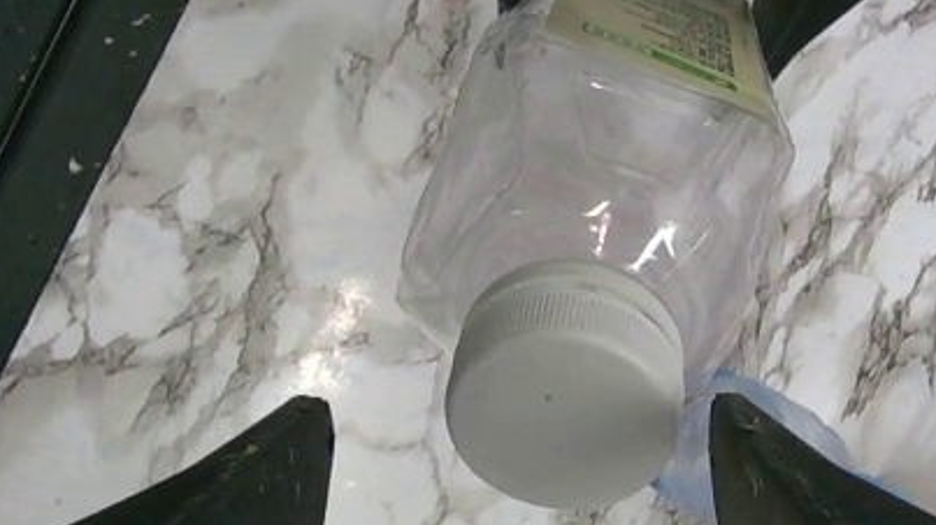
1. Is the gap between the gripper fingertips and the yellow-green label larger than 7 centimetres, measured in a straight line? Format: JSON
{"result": true}
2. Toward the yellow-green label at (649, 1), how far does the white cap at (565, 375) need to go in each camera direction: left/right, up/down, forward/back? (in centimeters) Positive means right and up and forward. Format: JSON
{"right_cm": 2.2, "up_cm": 8.5, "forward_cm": 8.0}
